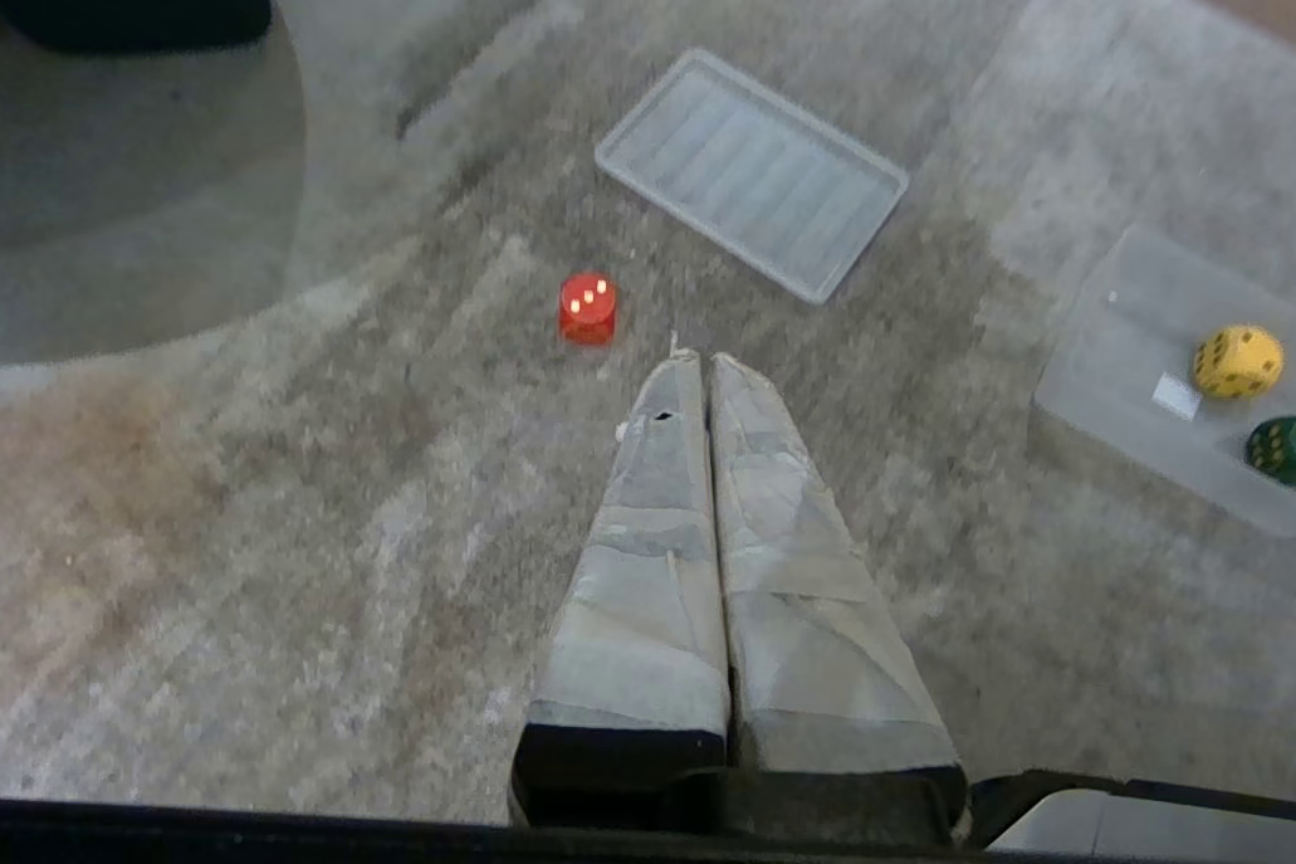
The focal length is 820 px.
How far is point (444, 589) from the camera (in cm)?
66.8
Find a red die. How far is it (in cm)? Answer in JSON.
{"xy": [588, 296], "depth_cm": 70.5}
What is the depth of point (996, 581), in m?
0.695
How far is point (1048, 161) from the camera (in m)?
0.847
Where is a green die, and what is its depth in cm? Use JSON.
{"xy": [1292, 447], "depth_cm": 69.6}
